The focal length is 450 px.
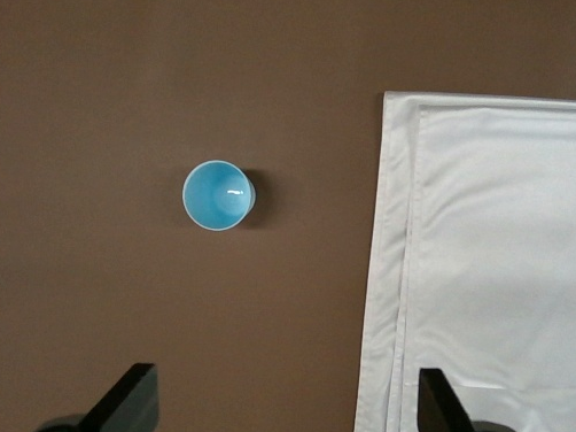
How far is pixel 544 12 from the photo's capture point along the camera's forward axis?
52.3cm

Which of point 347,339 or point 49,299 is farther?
point 49,299

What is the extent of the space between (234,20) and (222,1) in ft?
0.092

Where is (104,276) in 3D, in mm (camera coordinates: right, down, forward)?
(-239, 79, 596)

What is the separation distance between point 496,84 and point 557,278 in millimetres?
254

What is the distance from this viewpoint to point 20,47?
0.596m

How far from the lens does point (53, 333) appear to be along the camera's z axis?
60.5cm

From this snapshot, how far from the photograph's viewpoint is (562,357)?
53.6 centimetres

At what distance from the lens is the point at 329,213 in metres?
0.563

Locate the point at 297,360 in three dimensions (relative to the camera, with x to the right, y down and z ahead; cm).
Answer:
(1.3, 18.6, 57.4)

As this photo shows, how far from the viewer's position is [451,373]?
55.2 cm

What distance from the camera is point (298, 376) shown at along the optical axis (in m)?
0.574

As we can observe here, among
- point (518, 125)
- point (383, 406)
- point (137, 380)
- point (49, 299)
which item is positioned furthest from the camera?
point (49, 299)

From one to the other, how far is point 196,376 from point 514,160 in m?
0.490

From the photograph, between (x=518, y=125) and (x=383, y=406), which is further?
(x=383, y=406)

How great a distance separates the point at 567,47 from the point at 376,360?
454 millimetres

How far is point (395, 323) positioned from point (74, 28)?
1.835 ft

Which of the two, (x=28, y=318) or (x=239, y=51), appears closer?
(x=239, y=51)

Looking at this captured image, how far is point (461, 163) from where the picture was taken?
0.539m

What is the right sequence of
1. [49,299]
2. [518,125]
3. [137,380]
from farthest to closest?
[49,299] → [518,125] → [137,380]

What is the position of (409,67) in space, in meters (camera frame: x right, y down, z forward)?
(0.150, -0.185, 0.544)

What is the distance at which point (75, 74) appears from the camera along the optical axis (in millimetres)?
590

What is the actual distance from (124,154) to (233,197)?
152 millimetres
